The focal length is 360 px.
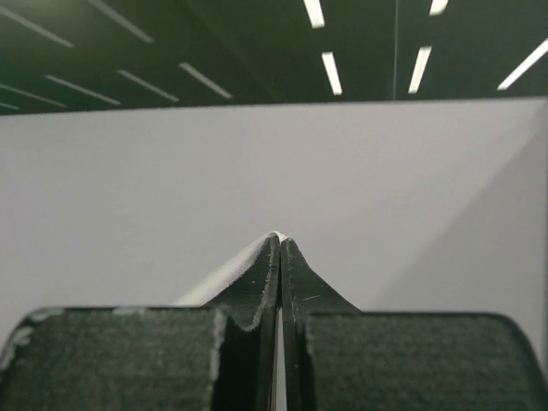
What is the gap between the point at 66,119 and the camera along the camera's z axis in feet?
2.63

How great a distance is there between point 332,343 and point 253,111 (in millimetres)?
721

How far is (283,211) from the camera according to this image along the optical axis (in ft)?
2.36

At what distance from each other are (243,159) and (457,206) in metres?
0.42

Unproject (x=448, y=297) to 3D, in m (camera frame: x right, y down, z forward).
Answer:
(0.326, 0.172, 0.665)

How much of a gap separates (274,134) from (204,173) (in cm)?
16.5

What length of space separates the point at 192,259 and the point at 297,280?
0.69m

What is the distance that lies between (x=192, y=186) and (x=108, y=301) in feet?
1.04

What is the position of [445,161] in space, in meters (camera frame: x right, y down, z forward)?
(0.318, -0.081, 0.661)

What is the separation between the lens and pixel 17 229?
0.83 meters

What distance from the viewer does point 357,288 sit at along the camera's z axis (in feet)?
2.28

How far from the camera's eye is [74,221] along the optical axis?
805 mm

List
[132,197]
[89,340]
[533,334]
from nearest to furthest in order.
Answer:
[89,340], [533,334], [132,197]

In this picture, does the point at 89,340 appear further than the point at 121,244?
No

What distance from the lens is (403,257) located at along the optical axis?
0.68 m

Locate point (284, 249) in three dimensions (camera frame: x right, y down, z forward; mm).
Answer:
(4, 16, 133)

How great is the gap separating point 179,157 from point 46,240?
0.37 metres

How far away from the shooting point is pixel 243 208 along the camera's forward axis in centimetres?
73.3

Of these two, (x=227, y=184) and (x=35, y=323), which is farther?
(x=227, y=184)

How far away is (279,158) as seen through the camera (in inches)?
28.26

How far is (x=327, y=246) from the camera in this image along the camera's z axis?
0.70 m

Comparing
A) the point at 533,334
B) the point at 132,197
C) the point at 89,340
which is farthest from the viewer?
the point at 132,197

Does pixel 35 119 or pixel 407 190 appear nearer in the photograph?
pixel 407 190
